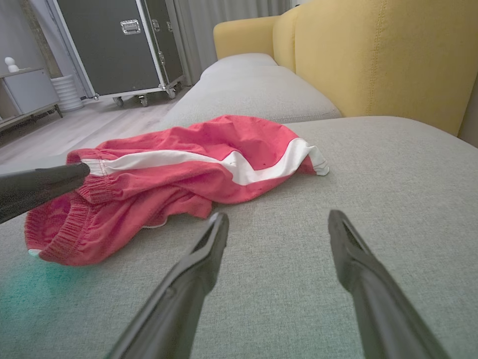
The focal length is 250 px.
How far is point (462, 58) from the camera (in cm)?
58.5
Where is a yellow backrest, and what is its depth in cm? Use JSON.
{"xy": [386, 54], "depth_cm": 57.8}
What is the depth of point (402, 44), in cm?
56.2
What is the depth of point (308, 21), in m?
1.110
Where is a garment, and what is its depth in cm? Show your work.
Position in the image: (173, 170)
Endpoints: (25, 230), (287, 128)
Span in the image = √((287 - 25)² + (230 - 128)²) = 281 px
Actual span ≈ 28.1 cm
Depth = focal length · actual span / span in the image = 250 · 28.1 / 281 = 25.0 cm
